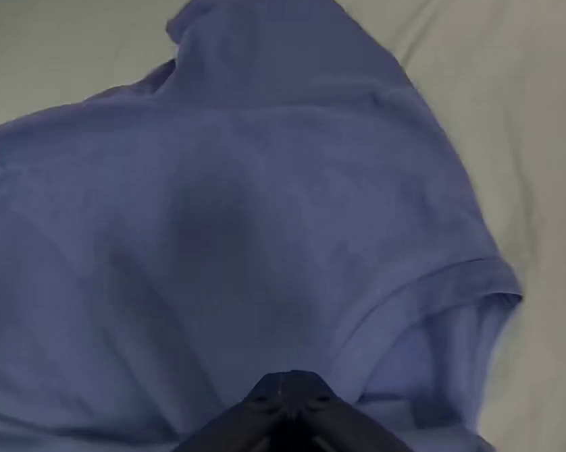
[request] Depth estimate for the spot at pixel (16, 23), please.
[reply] Approx. 43.6 centimeters.
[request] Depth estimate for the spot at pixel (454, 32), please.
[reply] Approx. 27.6 centimeters.
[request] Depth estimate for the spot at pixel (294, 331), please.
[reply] Approx. 17.2 centimeters.
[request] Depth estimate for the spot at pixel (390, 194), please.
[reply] Approx. 19.5 centimeters.
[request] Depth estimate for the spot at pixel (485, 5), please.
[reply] Approx. 29.1 centimeters.
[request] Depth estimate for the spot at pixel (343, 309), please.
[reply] Approx. 17.3 centimeters.
